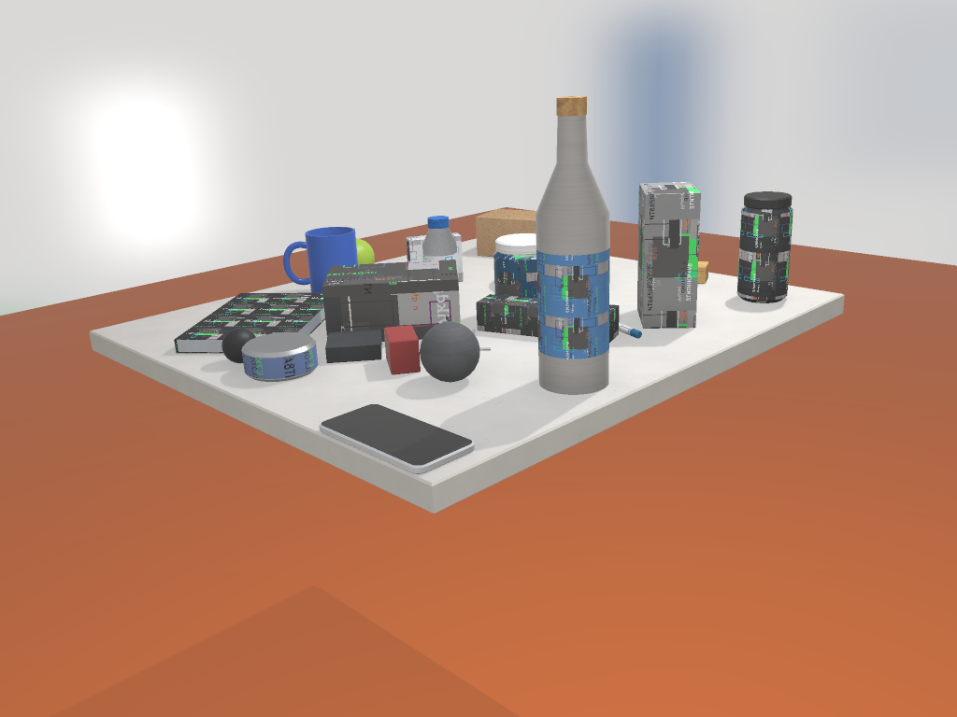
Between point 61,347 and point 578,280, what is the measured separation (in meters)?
4.02

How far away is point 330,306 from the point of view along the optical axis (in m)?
1.16

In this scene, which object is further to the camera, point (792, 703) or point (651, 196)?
point (792, 703)

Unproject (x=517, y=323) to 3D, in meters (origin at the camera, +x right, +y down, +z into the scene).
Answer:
(0.049, -0.045, 1.176)

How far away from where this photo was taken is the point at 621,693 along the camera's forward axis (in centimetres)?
192.7

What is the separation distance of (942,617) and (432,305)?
1.62 m

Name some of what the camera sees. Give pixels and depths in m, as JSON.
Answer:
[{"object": "bottle", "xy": [573, 265], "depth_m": 0.932}, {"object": "mug", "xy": [323, 254], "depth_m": 1.359}]

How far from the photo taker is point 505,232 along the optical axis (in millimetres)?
1584

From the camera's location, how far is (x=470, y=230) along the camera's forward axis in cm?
668.7

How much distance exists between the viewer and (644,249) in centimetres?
115.1

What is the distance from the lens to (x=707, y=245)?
232.49 inches

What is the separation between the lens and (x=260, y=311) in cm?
126.9

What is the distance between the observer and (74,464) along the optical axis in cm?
312.1

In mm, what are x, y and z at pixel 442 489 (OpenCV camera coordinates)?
(-31, 114, 804)

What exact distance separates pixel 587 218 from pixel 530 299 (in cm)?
28.7

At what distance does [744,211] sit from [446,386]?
20.17 inches

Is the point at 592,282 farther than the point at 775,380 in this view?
No

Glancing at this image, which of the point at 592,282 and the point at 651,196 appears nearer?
the point at 592,282
